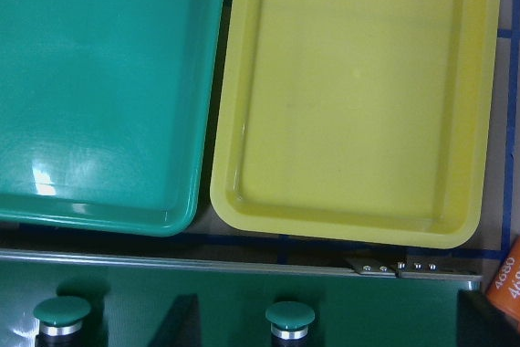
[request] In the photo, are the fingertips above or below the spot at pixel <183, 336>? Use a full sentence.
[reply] The fingertips appear above the spot at pixel <183, 336> in the photo.
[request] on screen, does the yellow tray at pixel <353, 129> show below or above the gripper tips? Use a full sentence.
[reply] In the image, the yellow tray at pixel <353, 129> is above the gripper tips.
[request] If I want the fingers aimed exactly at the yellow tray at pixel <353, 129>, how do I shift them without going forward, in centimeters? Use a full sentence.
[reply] Aligning the claw with the yellow tray at pixel <353, 129> in the gripper's own frame takes 4.8 cm right and 4.6 cm up.
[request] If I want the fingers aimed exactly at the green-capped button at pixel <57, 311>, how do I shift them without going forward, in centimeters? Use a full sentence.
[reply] Aligning the claw with the green-capped button at pixel <57, 311> in the gripper's own frame takes 19.2 cm left and 8.5 cm down.
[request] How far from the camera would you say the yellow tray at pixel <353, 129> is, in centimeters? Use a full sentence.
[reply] The camera's distance to the yellow tray at pixel <353, 129> comes out to 43.3 cm.
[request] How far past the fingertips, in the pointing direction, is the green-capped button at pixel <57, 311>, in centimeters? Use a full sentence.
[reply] To be level with the green-capped button at pixel <57, 311>, the gripper must still advance 15.3 cm.
